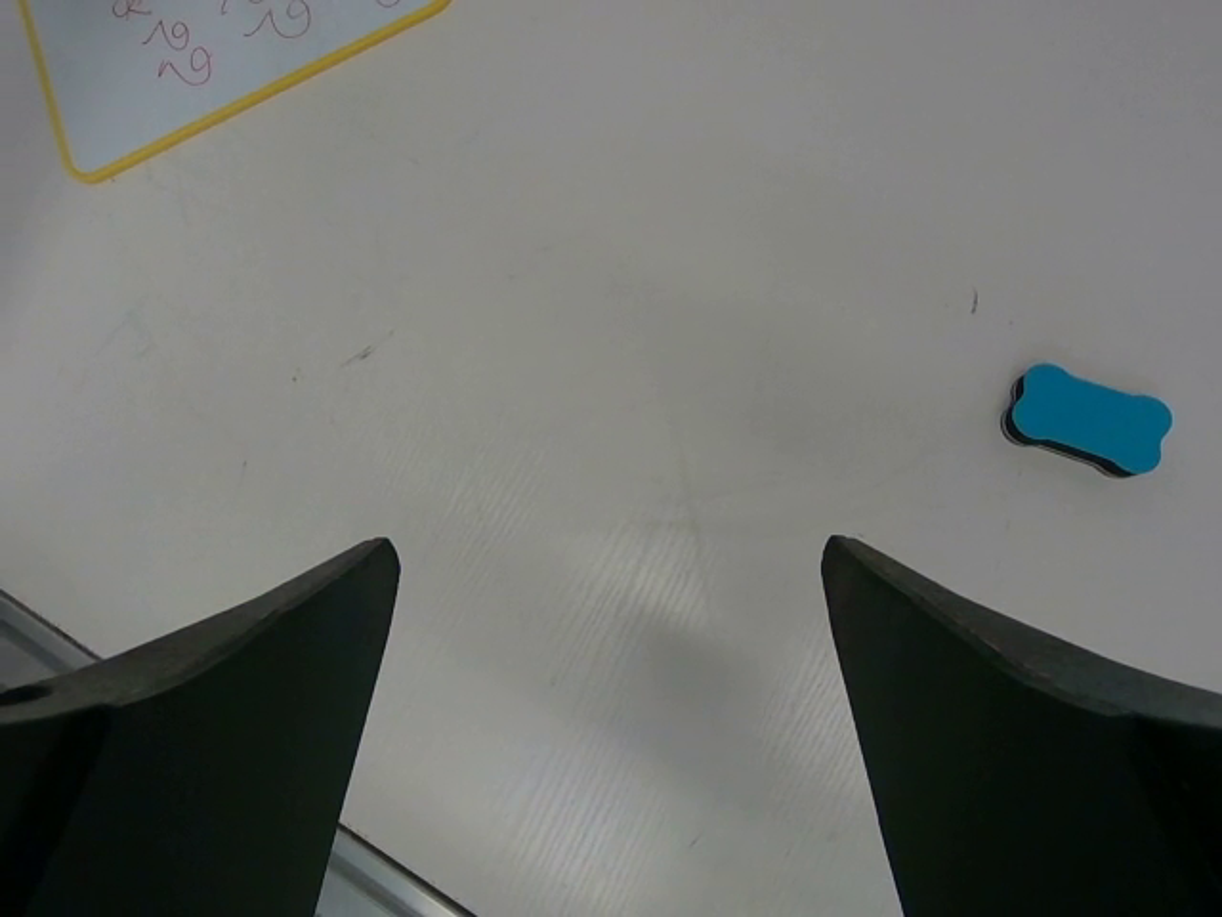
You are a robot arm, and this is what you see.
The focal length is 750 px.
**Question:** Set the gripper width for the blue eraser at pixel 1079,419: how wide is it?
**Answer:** 3.9cm

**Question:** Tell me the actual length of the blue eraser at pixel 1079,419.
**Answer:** 7.3cm

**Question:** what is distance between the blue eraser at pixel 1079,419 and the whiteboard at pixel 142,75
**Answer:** 64.3cm

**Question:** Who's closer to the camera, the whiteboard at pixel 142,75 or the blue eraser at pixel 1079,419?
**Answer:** the blue eraser

